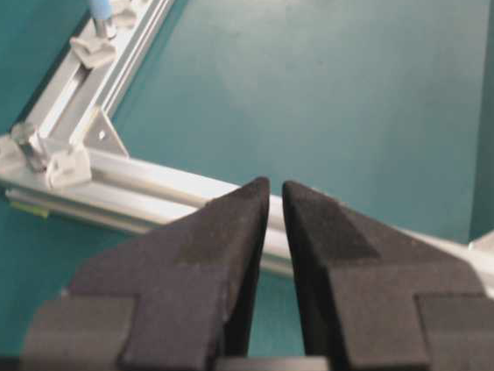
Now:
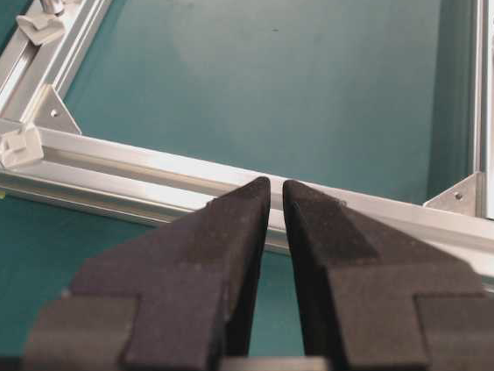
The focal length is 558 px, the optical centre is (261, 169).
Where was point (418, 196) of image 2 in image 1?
[461, 237]
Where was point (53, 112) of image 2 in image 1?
[102, 134]
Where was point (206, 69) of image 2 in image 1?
[250, 98]
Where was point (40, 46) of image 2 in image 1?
[91, 69]
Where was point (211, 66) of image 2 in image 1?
[256, 95]
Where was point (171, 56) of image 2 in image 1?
[216, 84]
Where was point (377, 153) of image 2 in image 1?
[419, 190]
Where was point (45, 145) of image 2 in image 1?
[94, 166]
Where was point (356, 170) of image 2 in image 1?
[398, 207]
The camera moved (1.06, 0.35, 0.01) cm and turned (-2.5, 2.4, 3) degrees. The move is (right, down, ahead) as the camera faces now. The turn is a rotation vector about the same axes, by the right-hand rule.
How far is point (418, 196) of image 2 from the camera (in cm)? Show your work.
Match in image 1: (461, 237)
Lens distortion: small
Corrected for the turn = (461, 237) rotated by (2.5, -2.4, -3) degrees = (437, 202)
Disparity in x = 437 - 418 = 19 px
Pixels from centre = 437 - 261 = 176 px
Depth = (focal length · move right - pixels from centre · move ahead) / disparity = (558 · 1.06 - 176 · 0.01) / 19 = (591.48 - 1.76) / 19 = 589.72 / 19 = 31.0 cm
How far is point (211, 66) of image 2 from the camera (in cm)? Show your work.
Match in image 1: (256, 95)
Lens distortion: small
Corrected for the turn = (256, 95) rotated by (2.5, -2.4, -3) degrees = (228, 71)
Disparity in x = 228 - 211 = 17 px
Pixels from centre = 228 - 261 = -33 px
Depth = (focal length · move right - pixels from centre · move ahead) / disparity = (558 · 1.06 - (-33) · 0.01) / 17 = (591.48 - (-0.33)) / 17 = 591.81 / 17 = 34.8 cm
